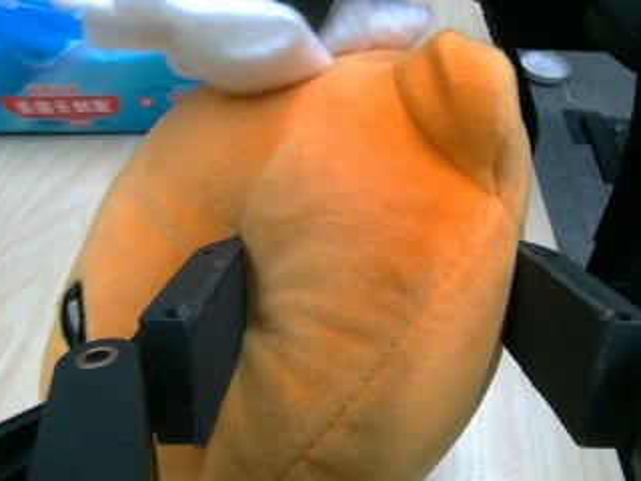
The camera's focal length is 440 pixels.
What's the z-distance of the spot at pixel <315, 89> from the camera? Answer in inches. roughly 4.3 inches
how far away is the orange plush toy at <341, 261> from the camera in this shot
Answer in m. roughly 0.082 metres
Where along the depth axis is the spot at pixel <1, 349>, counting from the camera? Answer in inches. roughly 6.8 inches
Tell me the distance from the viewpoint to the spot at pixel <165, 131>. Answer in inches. roughly 4.6 inches
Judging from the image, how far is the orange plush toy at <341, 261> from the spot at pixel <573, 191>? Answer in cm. roughly 123.2 centimetres
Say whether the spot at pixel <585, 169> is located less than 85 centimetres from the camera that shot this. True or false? false
